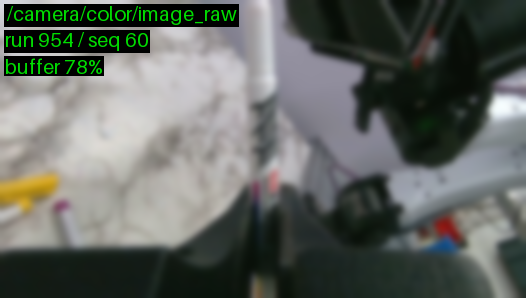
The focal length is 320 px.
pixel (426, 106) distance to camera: 24 cm.
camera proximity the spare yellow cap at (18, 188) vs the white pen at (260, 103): The white pen.
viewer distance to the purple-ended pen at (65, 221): 23 cm.
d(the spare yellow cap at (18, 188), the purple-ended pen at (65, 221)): 4 cm.
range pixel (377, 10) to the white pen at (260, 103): 6 cm.
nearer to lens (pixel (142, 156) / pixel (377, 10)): Pixel (377, 10).
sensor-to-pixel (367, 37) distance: 13 cm.
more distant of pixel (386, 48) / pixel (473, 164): Pixel (473, 164).
